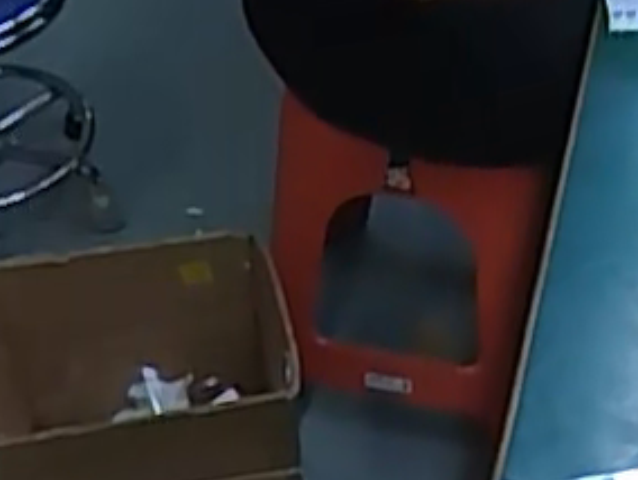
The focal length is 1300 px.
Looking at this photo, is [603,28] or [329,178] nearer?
[603,28]

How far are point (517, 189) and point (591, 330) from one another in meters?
0.52

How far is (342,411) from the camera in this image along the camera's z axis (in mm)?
1466

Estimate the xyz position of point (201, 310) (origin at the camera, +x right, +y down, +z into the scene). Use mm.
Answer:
(-124, 75, 1380)

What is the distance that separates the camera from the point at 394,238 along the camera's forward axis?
164.6 cm

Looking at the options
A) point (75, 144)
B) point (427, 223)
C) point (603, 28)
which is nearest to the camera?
point (603, 28)

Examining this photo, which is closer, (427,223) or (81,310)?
(81,310)

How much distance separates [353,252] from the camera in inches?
66.39

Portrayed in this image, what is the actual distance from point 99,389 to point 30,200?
1.368 ft

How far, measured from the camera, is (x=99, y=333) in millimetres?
1362

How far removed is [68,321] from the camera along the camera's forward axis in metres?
1.34

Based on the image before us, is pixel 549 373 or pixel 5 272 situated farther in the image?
pixel 5 272

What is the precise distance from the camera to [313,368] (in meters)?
1.46

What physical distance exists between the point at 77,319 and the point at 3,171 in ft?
1.67

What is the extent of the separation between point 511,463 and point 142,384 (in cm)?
79.6

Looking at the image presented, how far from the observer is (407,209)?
1636mm

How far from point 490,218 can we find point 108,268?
1.267 ft

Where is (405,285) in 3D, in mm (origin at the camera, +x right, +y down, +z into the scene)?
(111, 59, 1660)

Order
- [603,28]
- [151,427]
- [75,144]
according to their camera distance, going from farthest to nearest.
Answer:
[75,144] → [151,427] → [603,28]

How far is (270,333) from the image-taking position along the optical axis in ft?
4.61

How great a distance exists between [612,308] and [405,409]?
69.7cm

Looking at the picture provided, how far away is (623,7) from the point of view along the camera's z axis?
94.4 cm

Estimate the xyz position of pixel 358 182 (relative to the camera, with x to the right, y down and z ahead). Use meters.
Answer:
(0.040, -0.058, 1.325)
